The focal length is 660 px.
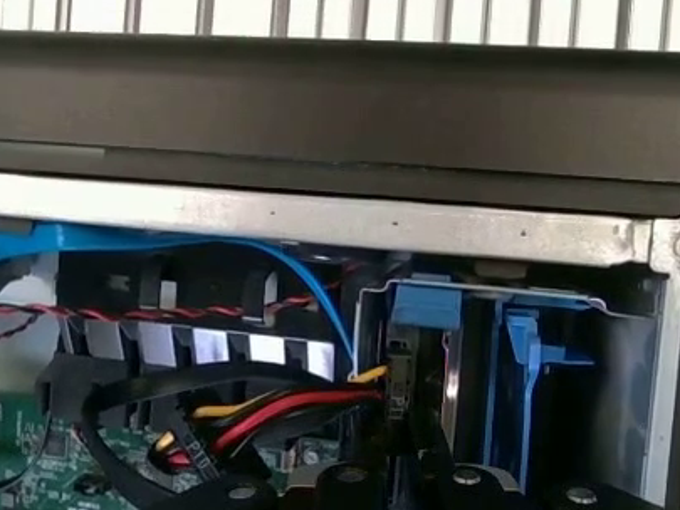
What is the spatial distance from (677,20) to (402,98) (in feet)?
0.73

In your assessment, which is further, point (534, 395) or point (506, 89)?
point (534, 395)

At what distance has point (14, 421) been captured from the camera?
33.8cm

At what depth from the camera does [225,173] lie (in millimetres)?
155

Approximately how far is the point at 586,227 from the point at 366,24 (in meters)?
0.22

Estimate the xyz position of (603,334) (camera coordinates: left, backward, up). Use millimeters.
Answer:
(-75, -188, -23)

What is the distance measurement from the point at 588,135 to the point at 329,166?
0.06 meters

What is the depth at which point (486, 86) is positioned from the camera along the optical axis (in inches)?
5.65

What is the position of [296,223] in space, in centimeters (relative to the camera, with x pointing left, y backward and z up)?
(1.0, -15.2, 0.7)

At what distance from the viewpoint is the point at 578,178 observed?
0.14 m

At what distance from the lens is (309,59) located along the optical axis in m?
0.15

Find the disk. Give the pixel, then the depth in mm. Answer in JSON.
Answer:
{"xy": [423, 309], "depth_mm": 160}

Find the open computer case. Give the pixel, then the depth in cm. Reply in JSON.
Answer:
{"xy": [309, 118], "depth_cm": 14.9}

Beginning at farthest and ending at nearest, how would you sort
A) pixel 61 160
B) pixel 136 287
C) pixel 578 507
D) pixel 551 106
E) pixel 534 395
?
pixel 136 287 > pixel 534 395 > pixel 61 160 > pixel 551 106 > pixel 578 507

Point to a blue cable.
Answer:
[296, 269]

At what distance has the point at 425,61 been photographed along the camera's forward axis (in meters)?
0.15

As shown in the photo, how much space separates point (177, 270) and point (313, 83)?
10.3cm

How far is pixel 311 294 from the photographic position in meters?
0.22

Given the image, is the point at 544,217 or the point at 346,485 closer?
the point at 346,485

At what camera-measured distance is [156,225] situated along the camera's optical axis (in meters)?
0.16
